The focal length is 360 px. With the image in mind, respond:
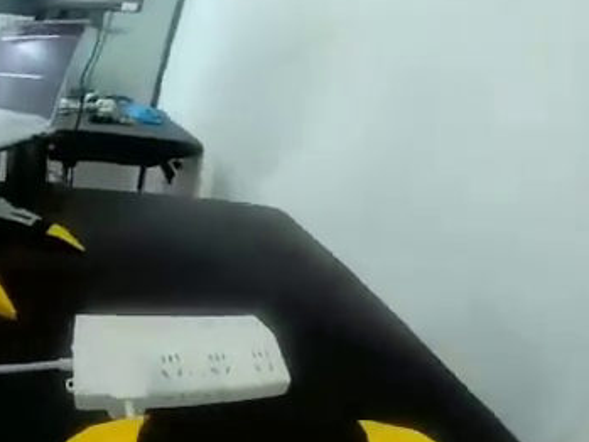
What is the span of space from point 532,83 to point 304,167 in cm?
54.7

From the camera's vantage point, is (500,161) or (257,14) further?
(257,14)

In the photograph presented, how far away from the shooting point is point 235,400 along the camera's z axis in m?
0.293

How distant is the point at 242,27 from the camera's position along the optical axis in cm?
120.4

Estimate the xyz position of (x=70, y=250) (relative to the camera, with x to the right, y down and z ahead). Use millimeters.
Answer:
(-231, 26, 315)

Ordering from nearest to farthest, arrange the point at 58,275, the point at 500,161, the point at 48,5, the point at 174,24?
the point at 58,275, the point at 500,161, the point at 48,5, the point at 174,24

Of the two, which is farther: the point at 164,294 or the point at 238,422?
the point at 164,294

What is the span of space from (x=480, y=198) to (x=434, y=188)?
8.6cm

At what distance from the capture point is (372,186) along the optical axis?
0.651 metres

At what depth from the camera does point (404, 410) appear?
352mm

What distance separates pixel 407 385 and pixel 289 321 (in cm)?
17.7

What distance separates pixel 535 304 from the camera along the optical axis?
36.9cm

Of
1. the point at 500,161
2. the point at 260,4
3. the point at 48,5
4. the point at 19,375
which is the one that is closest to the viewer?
the point at 19,375

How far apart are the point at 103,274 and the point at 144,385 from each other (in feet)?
0.701

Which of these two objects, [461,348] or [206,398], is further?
[461,348]

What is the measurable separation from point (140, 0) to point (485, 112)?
579 millimetres

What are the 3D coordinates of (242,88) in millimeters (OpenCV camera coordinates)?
(-168, -458, 1156)

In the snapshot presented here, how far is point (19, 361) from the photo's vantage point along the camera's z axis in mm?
233

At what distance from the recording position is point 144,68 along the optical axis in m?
2.189

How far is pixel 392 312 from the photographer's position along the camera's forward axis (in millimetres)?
568

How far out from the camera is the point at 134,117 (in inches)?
60.36

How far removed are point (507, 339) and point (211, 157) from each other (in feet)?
3.845

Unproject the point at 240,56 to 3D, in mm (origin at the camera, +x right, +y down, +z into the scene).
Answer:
(-180, -602, 1189)
